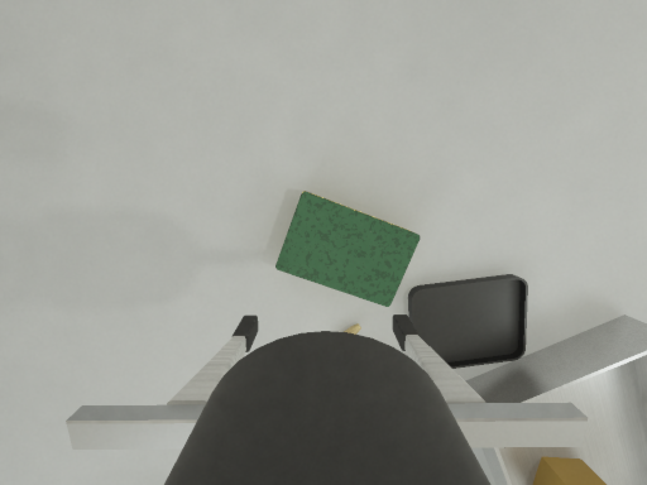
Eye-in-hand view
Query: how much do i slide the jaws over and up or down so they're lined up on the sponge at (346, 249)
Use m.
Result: Roughly 0.017 meters to the right and 0.008 meters up.
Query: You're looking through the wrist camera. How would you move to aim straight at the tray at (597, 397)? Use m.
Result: The offset is 0.279 meters to the right and 0.156 meters down.
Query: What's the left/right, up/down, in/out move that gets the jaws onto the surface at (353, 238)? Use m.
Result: I'd say 0.022 meters to the right, 0.017 meters up and 0.104 meters forward.
